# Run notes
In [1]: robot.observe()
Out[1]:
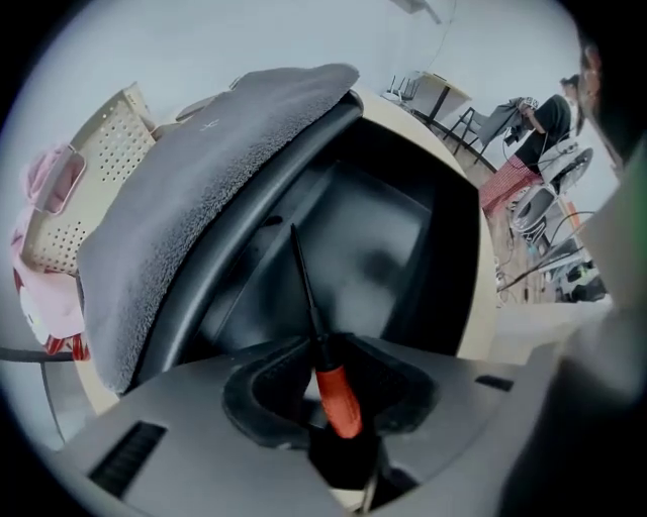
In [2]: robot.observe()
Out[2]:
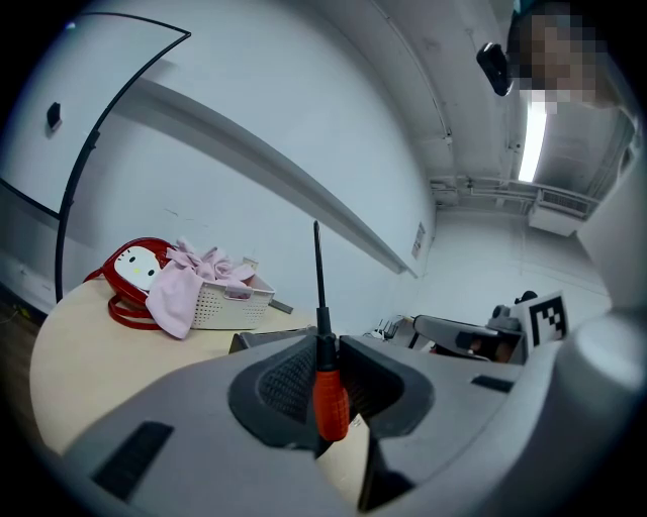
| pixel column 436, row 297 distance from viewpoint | 2.29 meters. |
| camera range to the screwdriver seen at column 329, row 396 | 0.09 meters. |
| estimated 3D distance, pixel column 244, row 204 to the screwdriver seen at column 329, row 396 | 0.91 meters. |
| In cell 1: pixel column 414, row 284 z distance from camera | 0.12 meters. |
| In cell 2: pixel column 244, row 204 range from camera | 0.77 meters. |
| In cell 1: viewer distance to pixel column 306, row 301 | 0.11 meters. |
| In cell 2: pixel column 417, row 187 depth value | 1.83 meters. |
